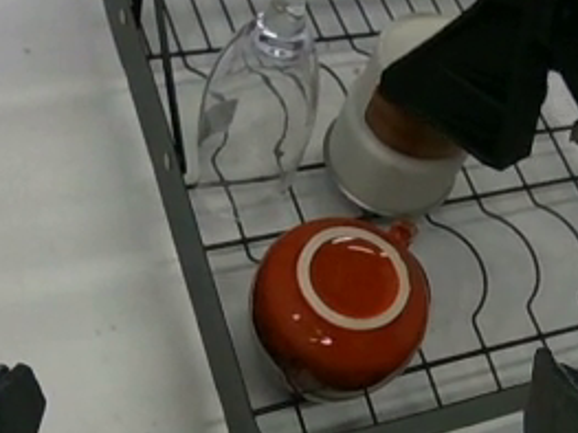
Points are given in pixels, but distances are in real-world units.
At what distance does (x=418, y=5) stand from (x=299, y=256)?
29.0 centimetres

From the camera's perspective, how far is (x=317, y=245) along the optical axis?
37.7 cm

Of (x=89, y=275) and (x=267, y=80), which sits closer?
(x=267, y=80)

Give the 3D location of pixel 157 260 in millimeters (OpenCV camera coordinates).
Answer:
(-69, 24, 454)

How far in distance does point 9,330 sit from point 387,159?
8.03 inches

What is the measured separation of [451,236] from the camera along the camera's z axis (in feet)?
1.638

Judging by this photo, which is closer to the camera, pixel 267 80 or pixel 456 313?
pixel 267 80

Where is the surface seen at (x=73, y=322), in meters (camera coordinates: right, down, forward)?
(-0.107, 0.053, 0.426)

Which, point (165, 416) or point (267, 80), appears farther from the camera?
point (165, 416)

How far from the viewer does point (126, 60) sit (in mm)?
485

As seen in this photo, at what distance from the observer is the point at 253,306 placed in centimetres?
38.4

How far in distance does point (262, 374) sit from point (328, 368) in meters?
0.073

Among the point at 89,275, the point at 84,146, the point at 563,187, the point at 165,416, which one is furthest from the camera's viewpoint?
the point at 563,187

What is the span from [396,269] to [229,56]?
0.118m

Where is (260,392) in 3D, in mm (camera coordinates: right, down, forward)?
(-14, 88, 421)

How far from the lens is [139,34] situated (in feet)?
1.472

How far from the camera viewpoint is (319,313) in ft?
1.178

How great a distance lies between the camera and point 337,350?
358mm

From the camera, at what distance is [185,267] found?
0.422 meters

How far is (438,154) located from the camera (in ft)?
1.397

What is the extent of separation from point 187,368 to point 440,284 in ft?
0.496

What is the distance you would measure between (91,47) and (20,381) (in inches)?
15.97

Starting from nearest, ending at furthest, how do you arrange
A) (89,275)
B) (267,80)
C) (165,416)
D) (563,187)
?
(267,80) < (165,416) < (89,275) < (563,187)
